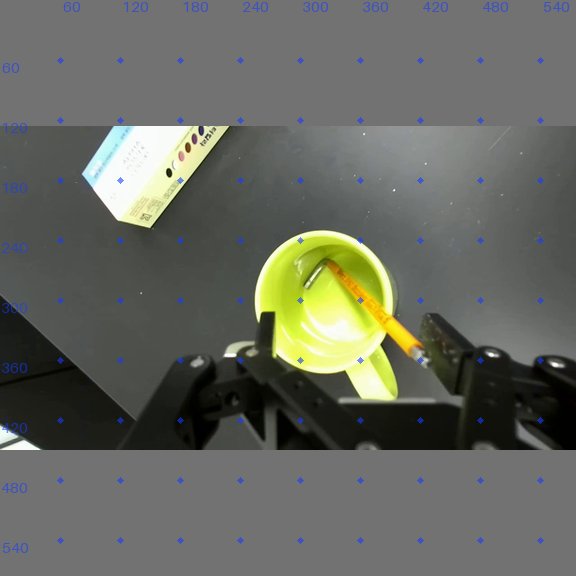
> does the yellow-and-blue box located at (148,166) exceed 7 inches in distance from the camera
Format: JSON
{"answer": true}
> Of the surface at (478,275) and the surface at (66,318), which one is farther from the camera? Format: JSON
{"answer": "surface at (66,318)"}
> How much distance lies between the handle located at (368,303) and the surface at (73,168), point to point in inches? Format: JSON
{"answer_in": 15.9}
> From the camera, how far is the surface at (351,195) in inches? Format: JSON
{"answer_in": 11.3}
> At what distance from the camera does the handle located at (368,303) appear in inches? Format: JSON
{"answer_in": 7.7}
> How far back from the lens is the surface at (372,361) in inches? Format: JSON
{"answer_in": 8.4}
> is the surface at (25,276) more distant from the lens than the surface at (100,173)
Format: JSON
{"answer": true}
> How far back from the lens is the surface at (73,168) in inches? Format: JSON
{"answer_in": 15.8}
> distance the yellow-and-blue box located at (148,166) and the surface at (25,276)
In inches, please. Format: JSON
{"answer_in": 10.5}
